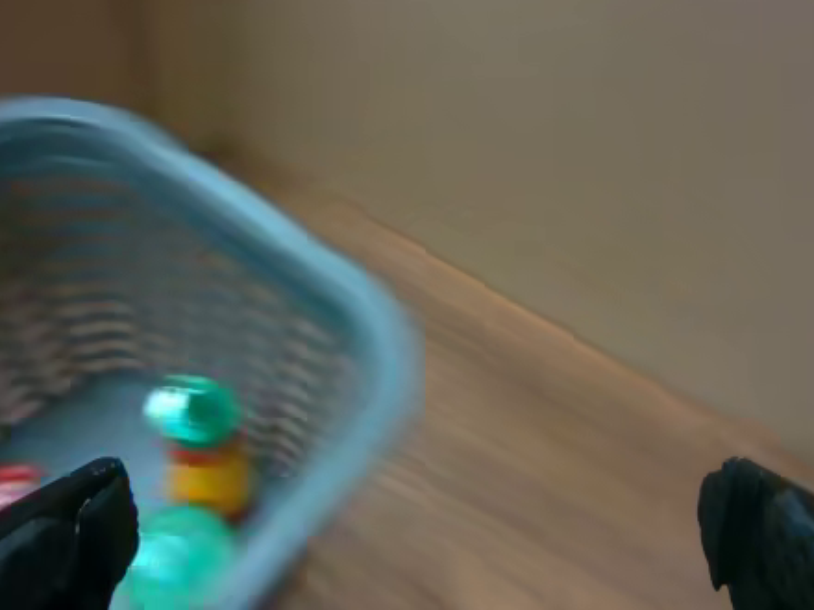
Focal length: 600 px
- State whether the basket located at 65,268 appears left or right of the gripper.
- left
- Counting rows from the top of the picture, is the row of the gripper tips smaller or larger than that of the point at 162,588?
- smaller
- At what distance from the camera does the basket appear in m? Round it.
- around 0.41 m
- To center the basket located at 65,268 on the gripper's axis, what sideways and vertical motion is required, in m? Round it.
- 0.25 m left / 0.10 m down
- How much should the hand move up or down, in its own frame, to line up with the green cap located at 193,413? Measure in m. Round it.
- 0.15 m down
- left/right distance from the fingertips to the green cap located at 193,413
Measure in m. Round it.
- 0.14 m left
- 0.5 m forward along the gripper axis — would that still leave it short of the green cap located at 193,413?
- no
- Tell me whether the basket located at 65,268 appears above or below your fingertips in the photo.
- above
